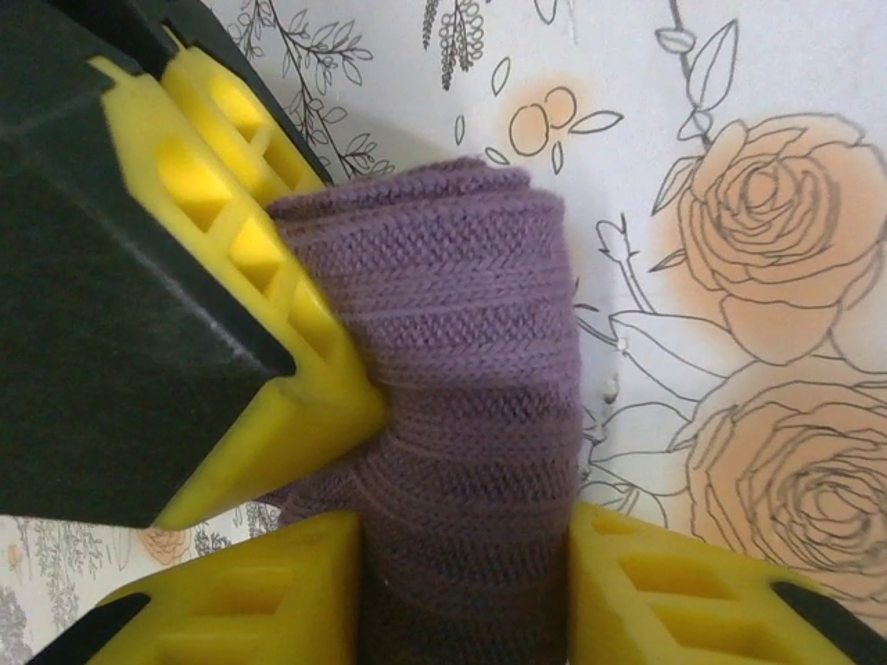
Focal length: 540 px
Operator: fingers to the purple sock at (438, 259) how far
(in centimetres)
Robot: It's 5.0 cm.
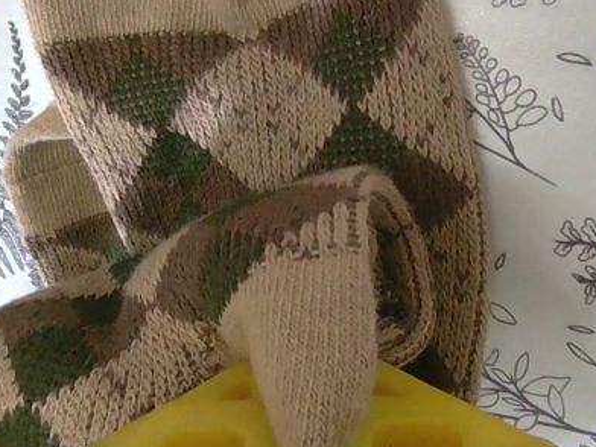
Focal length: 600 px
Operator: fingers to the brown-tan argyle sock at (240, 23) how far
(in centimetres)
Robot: It's 6.4 cm.
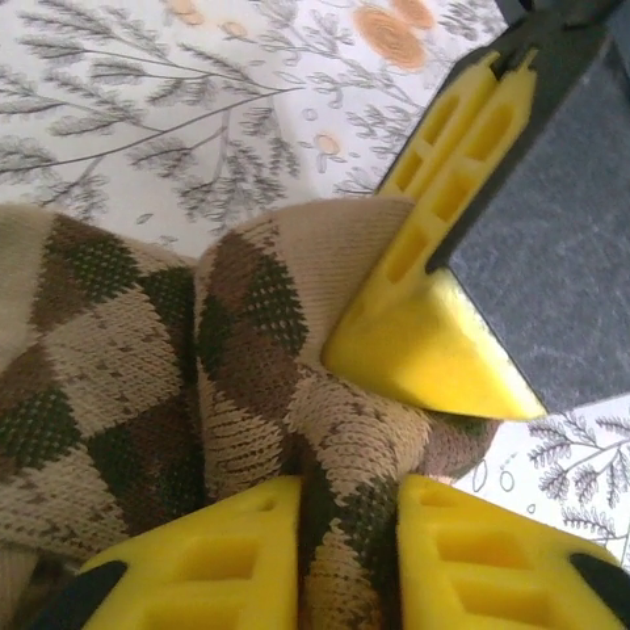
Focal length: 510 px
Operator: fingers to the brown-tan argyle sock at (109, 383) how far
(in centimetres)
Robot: It's 5.0 cm.
